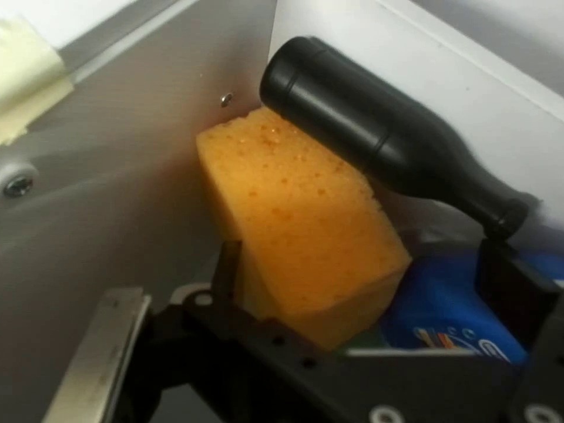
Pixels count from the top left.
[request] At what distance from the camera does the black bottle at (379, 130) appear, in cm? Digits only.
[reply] 16.2
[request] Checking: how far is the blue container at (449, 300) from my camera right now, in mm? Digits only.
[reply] 164
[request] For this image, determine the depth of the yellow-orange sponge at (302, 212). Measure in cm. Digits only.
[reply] 17.0
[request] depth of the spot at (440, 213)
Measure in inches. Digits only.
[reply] 7.4
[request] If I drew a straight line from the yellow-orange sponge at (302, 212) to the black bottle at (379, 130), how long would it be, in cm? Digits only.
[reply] 4.3
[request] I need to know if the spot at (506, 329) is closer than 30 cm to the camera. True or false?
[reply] True.
